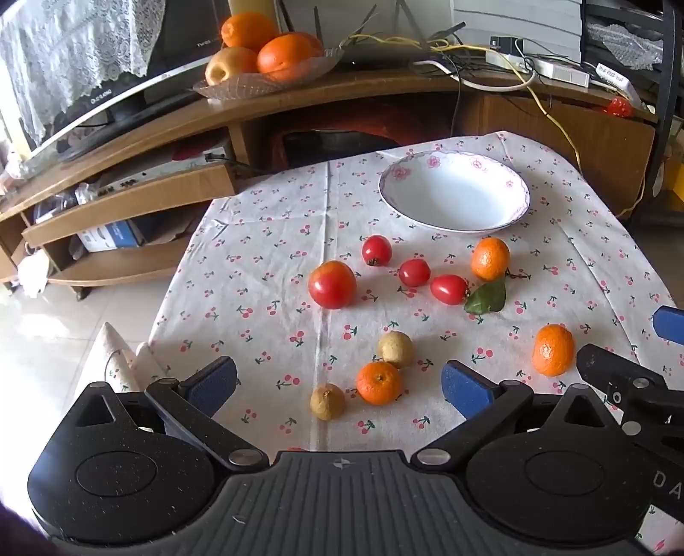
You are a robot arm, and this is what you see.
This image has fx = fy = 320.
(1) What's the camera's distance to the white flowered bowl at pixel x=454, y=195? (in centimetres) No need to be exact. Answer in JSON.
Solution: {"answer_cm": 38}
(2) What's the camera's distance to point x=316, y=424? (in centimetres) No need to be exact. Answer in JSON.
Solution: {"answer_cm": 22}
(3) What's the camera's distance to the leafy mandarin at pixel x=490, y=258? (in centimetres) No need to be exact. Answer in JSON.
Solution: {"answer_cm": 27}
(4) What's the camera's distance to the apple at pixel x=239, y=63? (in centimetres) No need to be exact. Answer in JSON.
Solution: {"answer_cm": 36}
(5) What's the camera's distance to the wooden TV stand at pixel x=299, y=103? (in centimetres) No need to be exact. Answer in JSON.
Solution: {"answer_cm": 42}
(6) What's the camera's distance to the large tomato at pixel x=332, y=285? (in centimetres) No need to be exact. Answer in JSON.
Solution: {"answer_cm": 27}
